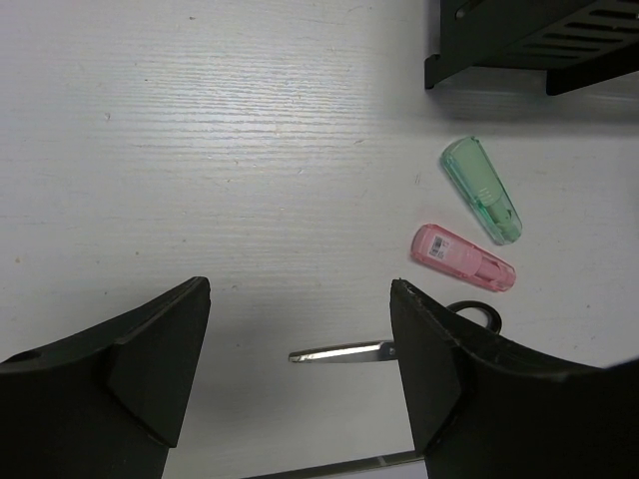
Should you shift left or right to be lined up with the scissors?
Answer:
Relative to the gripper, the scissors is on the right.
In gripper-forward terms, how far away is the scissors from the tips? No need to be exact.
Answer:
Measured along the approach axis, the fingertips are short of the scissors by 33 millimetres.
